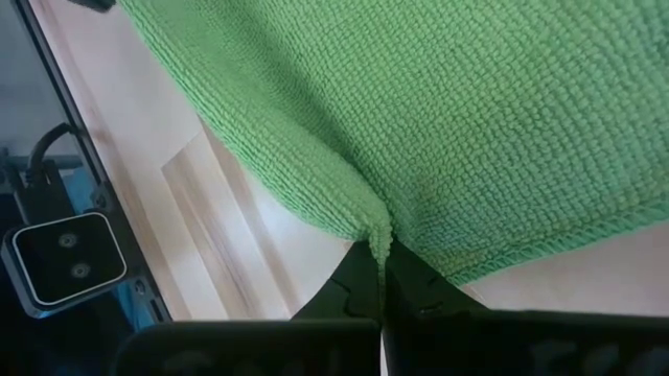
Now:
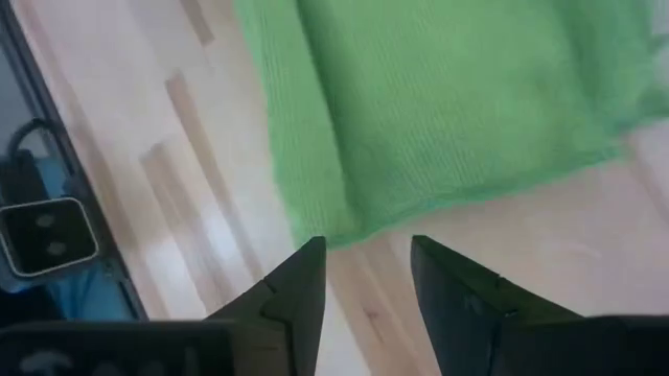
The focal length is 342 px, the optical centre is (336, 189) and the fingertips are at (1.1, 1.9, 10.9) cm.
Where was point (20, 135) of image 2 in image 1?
[46, 142]
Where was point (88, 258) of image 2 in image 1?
[115, 279]
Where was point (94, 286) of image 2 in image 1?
[135, 302]
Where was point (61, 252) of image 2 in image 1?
[86, 274]
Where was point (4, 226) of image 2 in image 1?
[22, 252]
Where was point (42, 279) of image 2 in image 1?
[68, 305]
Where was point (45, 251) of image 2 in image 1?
[69, 274]
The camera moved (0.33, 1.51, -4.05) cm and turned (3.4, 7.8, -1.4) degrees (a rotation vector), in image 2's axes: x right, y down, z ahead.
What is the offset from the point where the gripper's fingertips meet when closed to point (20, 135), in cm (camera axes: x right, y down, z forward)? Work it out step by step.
Same point in image 1: (46, 142)
Lens distortion: small
Corrected for the turn = (46, 142) rotated by (-3.4, -7.8, 1.4) degrees = (-41, 149)
Shift in x = -41 - 20 = -61 px
Pixels from centre = -41 - 336 = -377 px
Depth = (focal length * move right - pixels from centre * move ahead) / shift = (342 * 0.33 - (-377) * (-4.05)) / (-61) = (112.86 - 1526.85) / (-61) = -1413.99 / (-61) = 23.2 cm
Right of the camera ≈ -21.7 cm
Down from the camera ≈ -3.8 cm
Offset = (right, down, depth) - fingertips = (-21.7, -3.8, 23.2) - (1.1, 1.9, 10.9) = (-22.8, -5.7, 12.3) cm
Between the fingers? no
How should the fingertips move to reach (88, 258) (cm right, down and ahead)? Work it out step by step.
Same point in image 1: (115, 279)
Lens distortion: small
Corrected for the turn = (115, 279) rotated by (-3.4, -7.8, 1.4) degrees = (34, 305)
Shift in x = 34 - 88 = -54 px
Pixels from centre = 34 - 336 = -302 px
Depth = (focal length * move right - pixels from centre * move ahead) / shift = (342 * 0.33 - (-302) * (-4.05)) / (-54) = (112.86 - 1223.1) / (-54) = -1110.24 / (-54) = 20.6 cm
Right of the camera ≈ -15.2 cm
Down from the camera ≈ 4.2 cm
Offset = (right, down, depth) - fingertips = (-15.2, 4.2, 20.6) - (1.1, 1.9, 10.9) = (-16.3, 2.3, 9.7) cm
Between the fingers? no
